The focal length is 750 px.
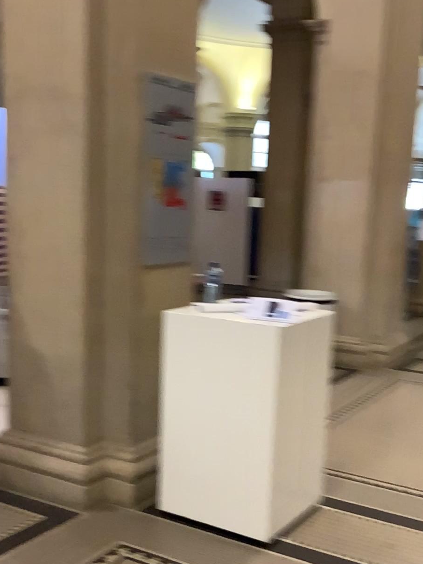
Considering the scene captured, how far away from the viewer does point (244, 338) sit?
10.5 feet

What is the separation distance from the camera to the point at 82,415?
3.64 m

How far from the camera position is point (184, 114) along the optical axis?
3.80 metres

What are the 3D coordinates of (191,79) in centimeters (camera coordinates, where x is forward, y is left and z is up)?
(383, 10, 102)

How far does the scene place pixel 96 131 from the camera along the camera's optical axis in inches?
139

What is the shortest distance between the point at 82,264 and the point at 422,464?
233 centimetres

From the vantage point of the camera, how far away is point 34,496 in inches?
144

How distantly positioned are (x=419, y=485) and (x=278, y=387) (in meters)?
1.38

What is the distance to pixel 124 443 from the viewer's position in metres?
3.67

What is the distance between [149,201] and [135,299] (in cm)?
49

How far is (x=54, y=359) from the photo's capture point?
3.70 metres

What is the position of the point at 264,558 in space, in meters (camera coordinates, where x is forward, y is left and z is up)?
(3.12, -0.23, -1.18)

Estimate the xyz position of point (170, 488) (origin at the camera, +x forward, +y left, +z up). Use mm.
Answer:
(3486, 195, -982)

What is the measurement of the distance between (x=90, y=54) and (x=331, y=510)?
247 centimetres

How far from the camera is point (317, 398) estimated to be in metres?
3.46

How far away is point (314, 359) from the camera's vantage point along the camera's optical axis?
3.37 m
